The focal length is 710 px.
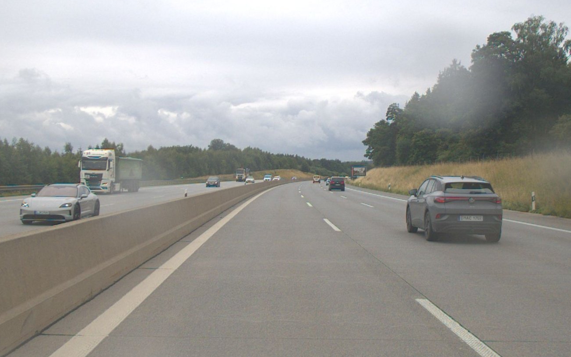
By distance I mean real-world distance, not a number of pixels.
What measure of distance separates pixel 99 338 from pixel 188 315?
4.42 ft

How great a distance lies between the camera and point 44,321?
6931mm

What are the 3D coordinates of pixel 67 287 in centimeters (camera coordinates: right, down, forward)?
(-243, 116, 789)

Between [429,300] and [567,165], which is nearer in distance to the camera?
[429,300]

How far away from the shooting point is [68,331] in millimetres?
6939

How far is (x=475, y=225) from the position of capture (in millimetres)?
15701

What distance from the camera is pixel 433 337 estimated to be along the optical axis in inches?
271

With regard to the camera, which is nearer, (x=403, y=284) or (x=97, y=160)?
(x=403, y=284)

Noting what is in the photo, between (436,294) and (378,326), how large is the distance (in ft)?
7.69

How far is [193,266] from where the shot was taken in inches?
472

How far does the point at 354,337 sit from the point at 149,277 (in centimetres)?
461

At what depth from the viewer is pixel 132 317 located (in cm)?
761

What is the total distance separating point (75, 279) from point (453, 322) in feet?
14.3

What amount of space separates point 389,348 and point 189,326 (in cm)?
211

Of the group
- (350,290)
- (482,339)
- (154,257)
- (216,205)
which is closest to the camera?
(482,339)

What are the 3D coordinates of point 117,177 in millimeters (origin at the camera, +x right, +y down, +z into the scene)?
(-15370, -56, 64541)

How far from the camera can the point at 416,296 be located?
9.20m

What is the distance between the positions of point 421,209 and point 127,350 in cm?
1412

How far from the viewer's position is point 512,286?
33.3ft

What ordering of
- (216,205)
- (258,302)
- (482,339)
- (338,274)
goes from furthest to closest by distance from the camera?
(216,205) > (338,274) > (258,302) > (482,339)

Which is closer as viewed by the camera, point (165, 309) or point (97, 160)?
point (165, 309)

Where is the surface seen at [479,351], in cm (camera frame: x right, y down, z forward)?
(172, 146, 629)

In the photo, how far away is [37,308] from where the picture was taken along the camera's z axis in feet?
22.3
